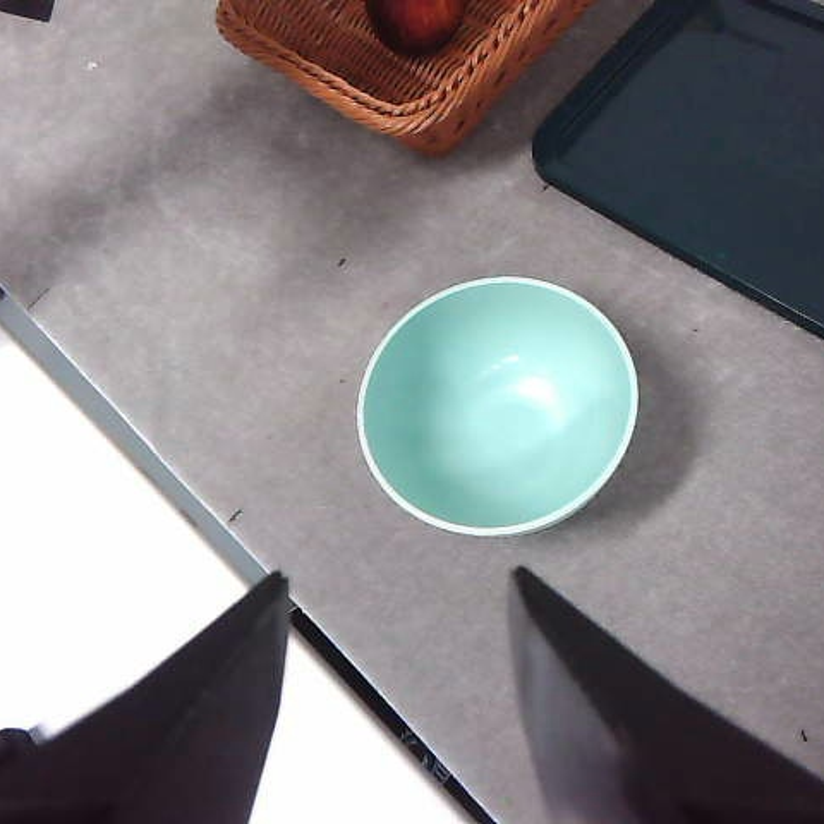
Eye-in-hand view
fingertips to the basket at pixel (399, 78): 17.1 inches
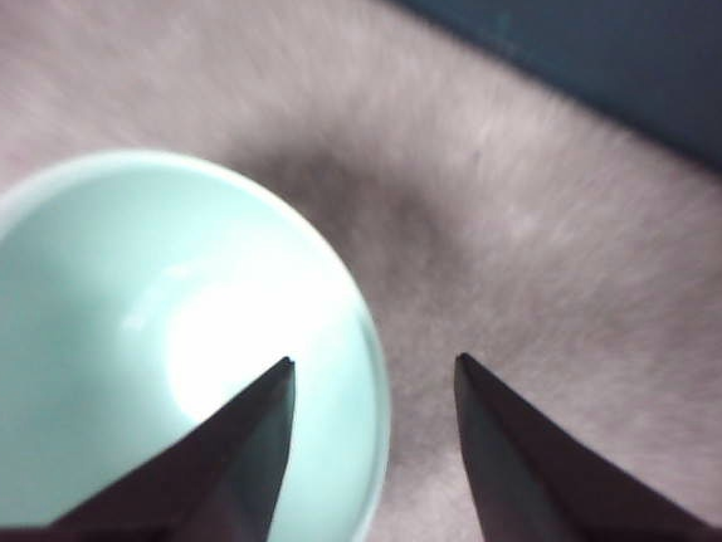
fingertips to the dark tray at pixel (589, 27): 4.7 inches
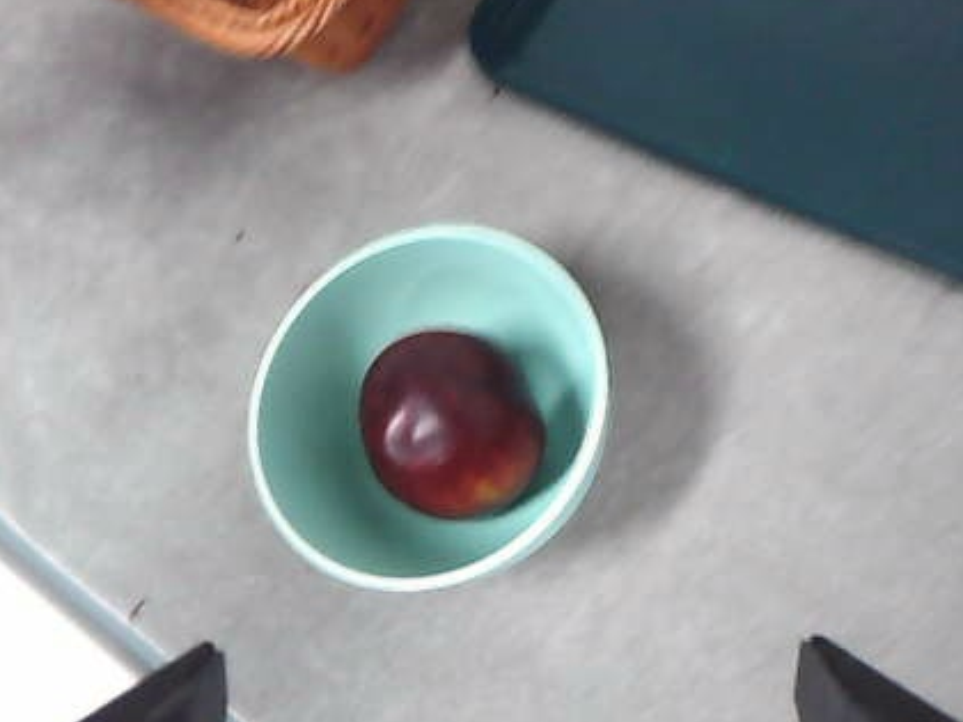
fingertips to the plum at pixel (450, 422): 7.7 inches
